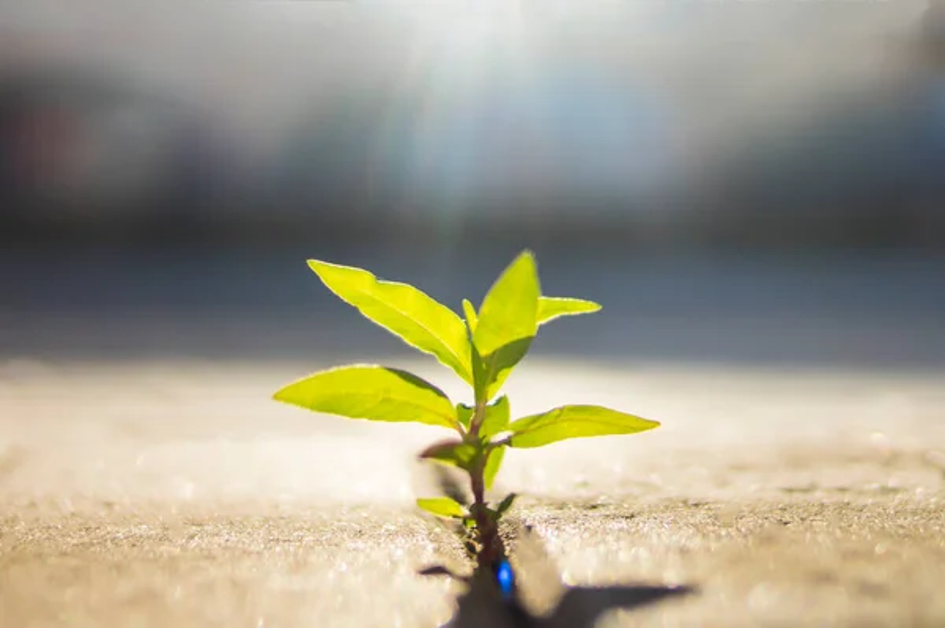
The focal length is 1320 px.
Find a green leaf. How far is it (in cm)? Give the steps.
Location: (372, 395)
Endpoints: (276, 392), (452, 405)
Size in pixels = sqrt((452 - 276)^2 + (405 - 392)^2) = 176 px
Actual size ≈ 3.6 cm
Distance = focal length * actual size / size in pixels = 1320 * 3.6 / 176 = 27.0 cm
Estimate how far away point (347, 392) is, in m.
0.266
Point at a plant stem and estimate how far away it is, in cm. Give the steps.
Location: (479, 506)
Endpoints: (476, 403), (489, 567)
Size in pixels = sqrt((489 - 476)^2 + (567 - 403)^2) = 165 px
Actual size ≈ 3.5 cm
Distance = focal length * actual size / size in pixels = 1320 * 3.5 / 165 = 28.0 cm
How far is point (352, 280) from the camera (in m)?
0.267
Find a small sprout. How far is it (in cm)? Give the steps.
Location: (473, 364)
Endpoints: (309, 266), (630, 433)
Size in pixels = sqrt((630 - 309)^2 + (433 - 266)^2) = 362 px
Actual size ≈ 7.5 cm
Distance = focal length * actual size / size in pixels = 1320 * 7.5 / 362 = 27.3 cm
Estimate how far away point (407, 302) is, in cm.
27.4
